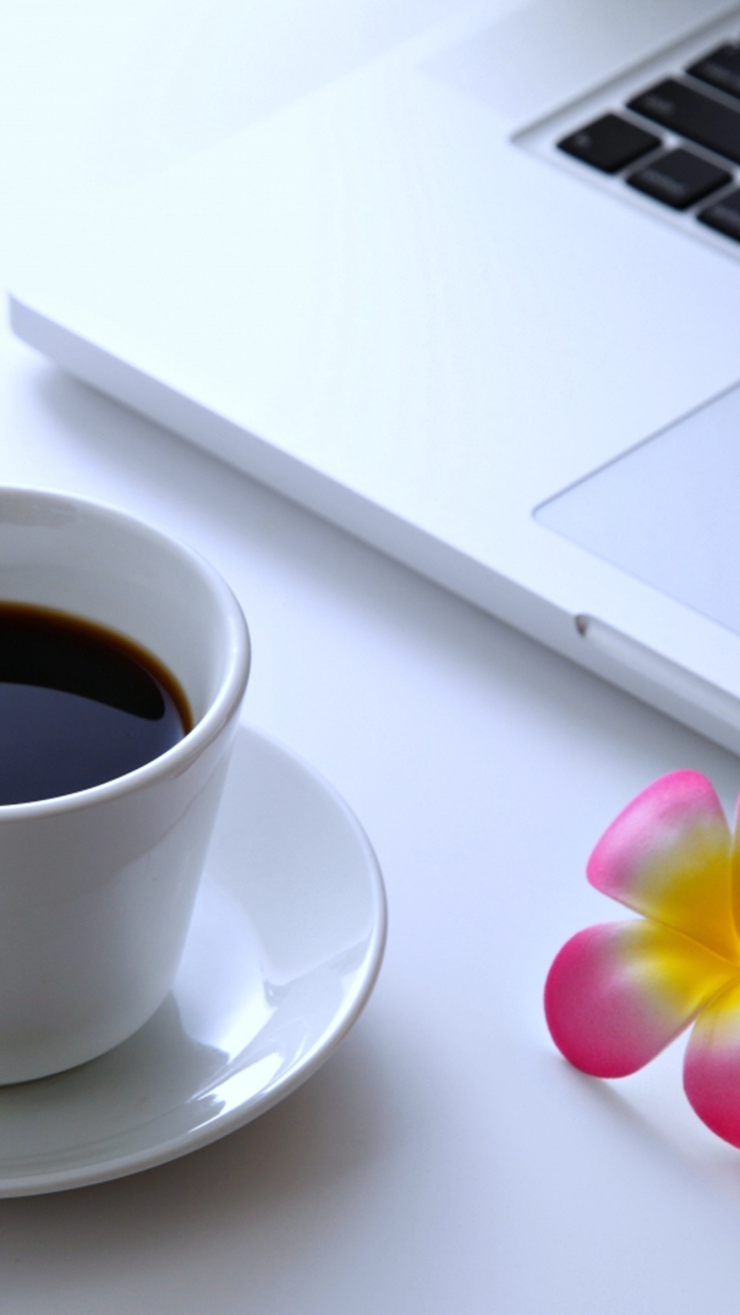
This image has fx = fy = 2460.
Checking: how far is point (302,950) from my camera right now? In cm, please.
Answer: ~35.4 cm.
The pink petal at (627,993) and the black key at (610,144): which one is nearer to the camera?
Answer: The pink petal.
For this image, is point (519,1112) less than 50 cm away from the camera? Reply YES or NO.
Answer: YES.
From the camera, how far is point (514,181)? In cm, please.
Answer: ~48.4 cm.
